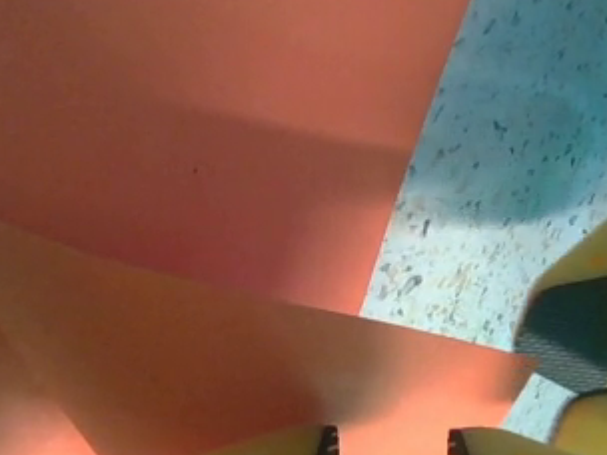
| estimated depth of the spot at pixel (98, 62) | 0.085 m. |
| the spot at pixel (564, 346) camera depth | 0.133 m. |
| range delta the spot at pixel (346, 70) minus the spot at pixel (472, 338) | -0.068 m. |
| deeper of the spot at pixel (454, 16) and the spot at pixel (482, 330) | The spot at pixel (482, 330). |
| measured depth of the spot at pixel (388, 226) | 0.138 m. |
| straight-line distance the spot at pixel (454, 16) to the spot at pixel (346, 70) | 0.026 m. |
